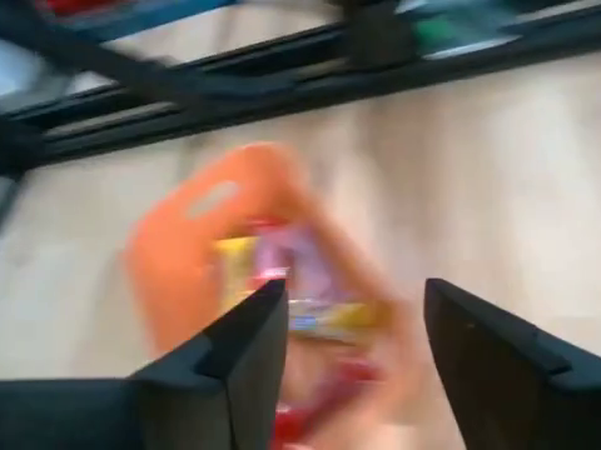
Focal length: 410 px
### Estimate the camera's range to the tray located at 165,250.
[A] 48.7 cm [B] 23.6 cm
B

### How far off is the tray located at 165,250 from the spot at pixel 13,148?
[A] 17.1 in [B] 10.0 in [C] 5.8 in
B

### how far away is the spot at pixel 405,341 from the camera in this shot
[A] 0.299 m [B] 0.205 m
B

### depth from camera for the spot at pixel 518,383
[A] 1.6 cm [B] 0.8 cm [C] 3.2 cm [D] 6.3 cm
D

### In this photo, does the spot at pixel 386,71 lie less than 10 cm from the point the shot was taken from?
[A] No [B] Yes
A

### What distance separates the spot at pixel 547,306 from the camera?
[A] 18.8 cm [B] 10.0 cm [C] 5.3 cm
A

